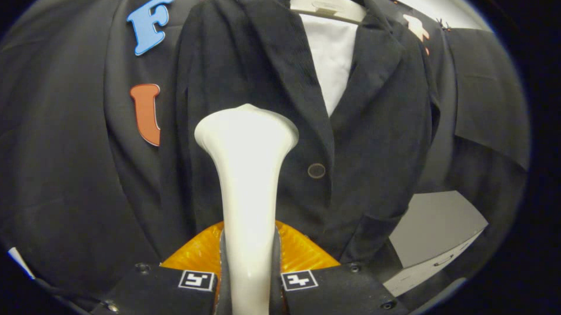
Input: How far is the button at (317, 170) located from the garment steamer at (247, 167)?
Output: Roughly 0.116 metres in a straight line.
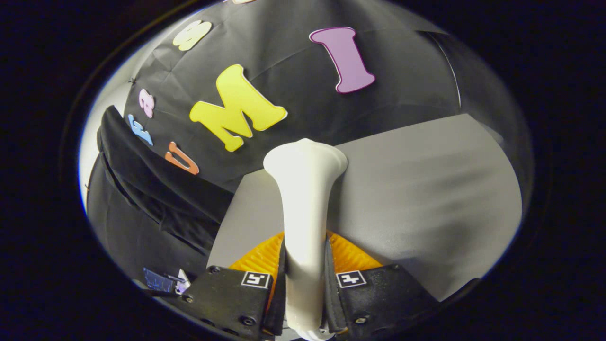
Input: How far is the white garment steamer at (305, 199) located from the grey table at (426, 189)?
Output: Roughly 0.123 metres in a straight line.
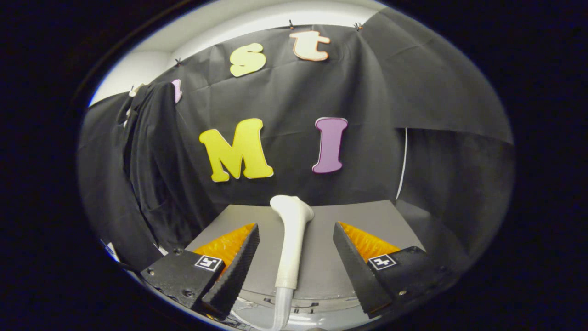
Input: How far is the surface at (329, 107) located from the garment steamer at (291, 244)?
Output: Roughly 0.614 metres in a straight line.
